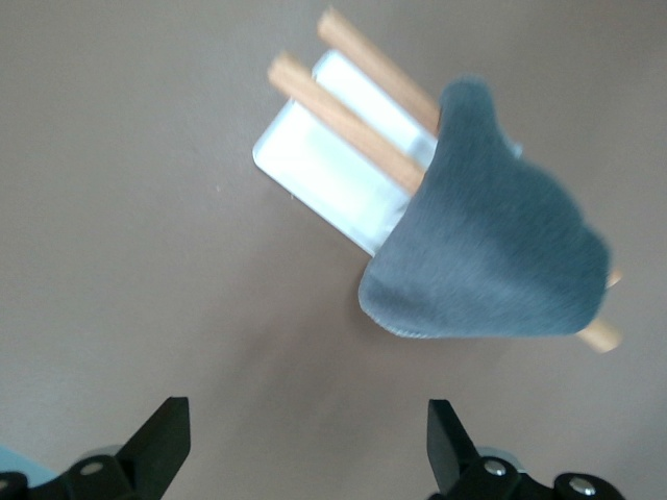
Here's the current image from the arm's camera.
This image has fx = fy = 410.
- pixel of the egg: Not found
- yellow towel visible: No
